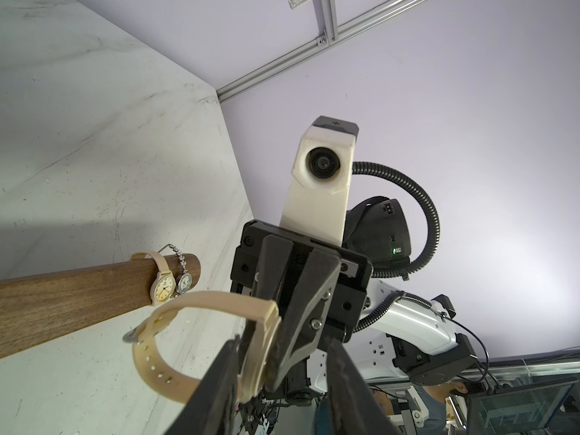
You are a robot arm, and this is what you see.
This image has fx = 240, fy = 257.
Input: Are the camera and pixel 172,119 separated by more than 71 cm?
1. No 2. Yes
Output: 1
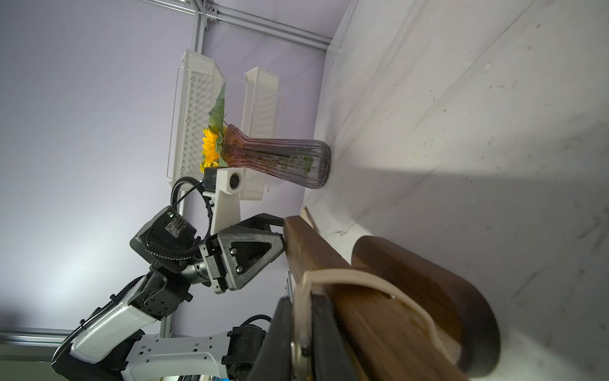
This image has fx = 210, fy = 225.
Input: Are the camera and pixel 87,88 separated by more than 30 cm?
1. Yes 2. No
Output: 1
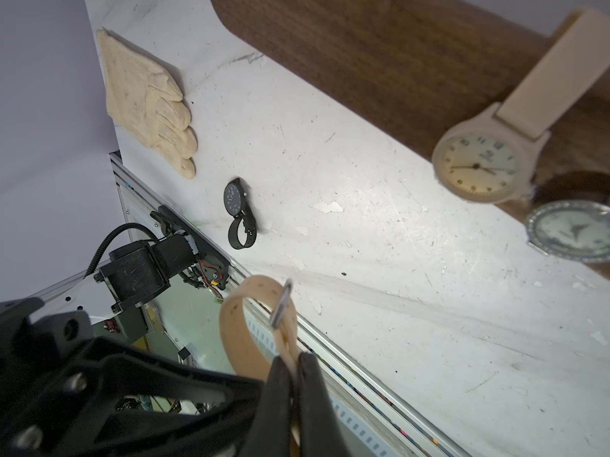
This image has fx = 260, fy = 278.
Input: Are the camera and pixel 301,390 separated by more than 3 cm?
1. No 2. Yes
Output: 2
